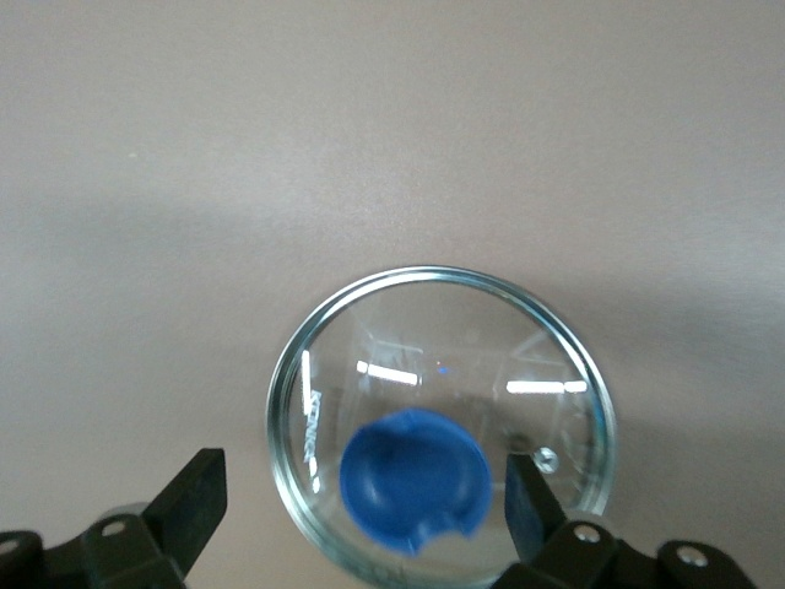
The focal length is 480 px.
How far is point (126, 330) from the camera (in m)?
0.270
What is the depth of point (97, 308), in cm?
27.2
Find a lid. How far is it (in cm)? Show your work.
Position in the image: (426, 373)
Opposite edges: (292, 517), (573, 335)
Apparent size = sqrt((573 - 292)**2 + (517 - 335)**2) = 335 px
True size ~ 17.4 cm
Depth = focal length * true size / apparent size = 480 * 17.4 / 335 = 24.9 cm
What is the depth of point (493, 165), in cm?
22.6
